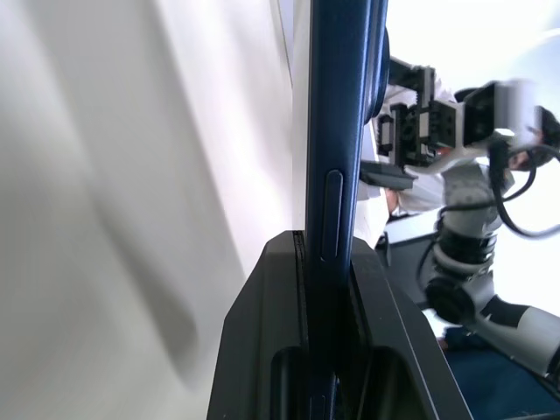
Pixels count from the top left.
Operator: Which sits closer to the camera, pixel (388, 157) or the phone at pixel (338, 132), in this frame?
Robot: The phone at pixel (338, 132).
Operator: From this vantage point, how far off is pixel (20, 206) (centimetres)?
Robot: 9.0 cm.
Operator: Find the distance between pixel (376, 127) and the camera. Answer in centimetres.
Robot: 30.2 cm.
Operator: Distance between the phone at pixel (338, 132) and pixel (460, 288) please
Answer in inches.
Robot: 15.6 in.
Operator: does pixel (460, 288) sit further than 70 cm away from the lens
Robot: No.
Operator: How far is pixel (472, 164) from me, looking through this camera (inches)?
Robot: 12.8 in.
